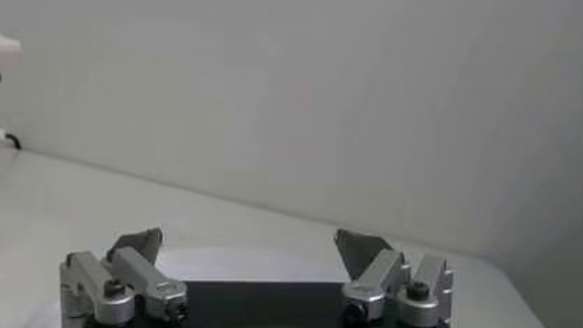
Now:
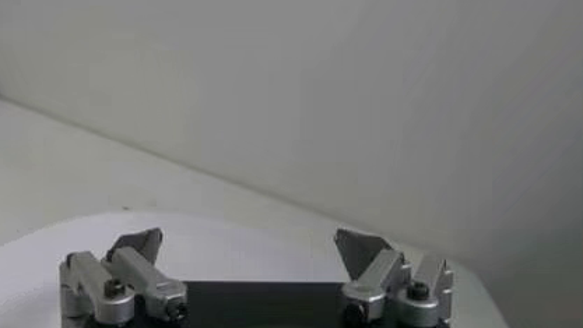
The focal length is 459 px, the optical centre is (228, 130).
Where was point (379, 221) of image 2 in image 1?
[407, 228]
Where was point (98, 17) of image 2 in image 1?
[111, 64]
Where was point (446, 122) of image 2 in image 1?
[454, 128]
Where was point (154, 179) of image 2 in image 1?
[181, 213]
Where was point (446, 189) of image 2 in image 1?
[463, 191]
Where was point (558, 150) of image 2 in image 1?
[566, 143]
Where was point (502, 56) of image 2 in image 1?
[500, 60]
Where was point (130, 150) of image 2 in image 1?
[155, 186]
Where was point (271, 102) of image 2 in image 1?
[284, 127]
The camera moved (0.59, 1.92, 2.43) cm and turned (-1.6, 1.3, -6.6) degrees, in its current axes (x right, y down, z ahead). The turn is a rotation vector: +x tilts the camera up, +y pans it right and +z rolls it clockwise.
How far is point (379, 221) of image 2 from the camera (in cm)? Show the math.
In image 1: (407, 228)
Lens distortion: small
Corrected for the turn = (407, 228) rotated by (1.6, -1.3, 6.6) degrees = (383, 233)
Disparity in y = 233 - 221 = 12 px
Pixels from centre = 233 - 130 = 103 px
Depth = (focal length × move down - pixels from centre × move ahead) / disparity = (459 × 1.92 - 103 × 2.43) / 12 = (881.28 - 250.29) / 12 = 630.99 / 12 = 52.6 cm
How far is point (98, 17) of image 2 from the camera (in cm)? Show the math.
In image 1: (111, 64)
Lens distortion: small
Corrected for the turn = (111, 64) rotated by (1.6, -1.3, 6.6) degrees = (108, 37)
Disparity in y = 37 - 17 = 20 px
Pixels from centre = 37 - 130 = -93 px
Depth = (focal length × move down - pixels from centre × move ahead) / disparity = (459 × 1.92 - (-93) × 2.43) / 20 = (881.28 - (-225.99)) / 20 = 1107.27 / 20 = 55.4 cm
